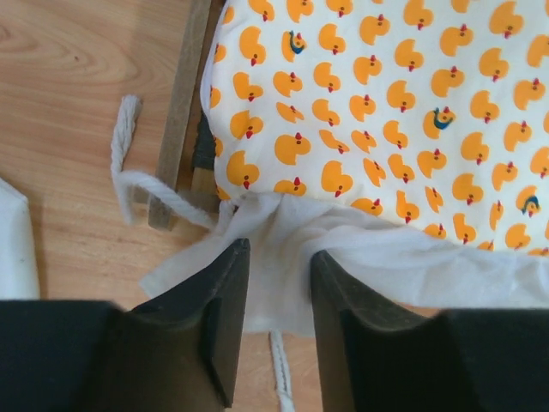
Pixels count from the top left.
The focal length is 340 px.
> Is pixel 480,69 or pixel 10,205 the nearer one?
pixel 480,69
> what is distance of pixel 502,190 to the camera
17.4 cm
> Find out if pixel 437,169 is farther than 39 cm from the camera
no
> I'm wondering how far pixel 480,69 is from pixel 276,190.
12.4 cm
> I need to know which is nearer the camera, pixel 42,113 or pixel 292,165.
pixel 292,165
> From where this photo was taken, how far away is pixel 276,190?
14.3 cm
